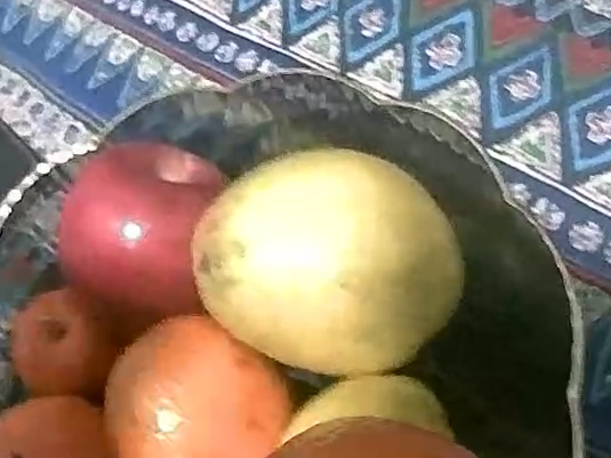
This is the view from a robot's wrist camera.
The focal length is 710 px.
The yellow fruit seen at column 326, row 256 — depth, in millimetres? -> Around 187mm.
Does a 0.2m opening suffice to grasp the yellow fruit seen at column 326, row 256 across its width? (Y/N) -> Y
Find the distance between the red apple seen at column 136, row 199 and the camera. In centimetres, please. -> It's 22.1cm away.
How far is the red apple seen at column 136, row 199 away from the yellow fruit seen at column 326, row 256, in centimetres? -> It comes to 7.6cm.
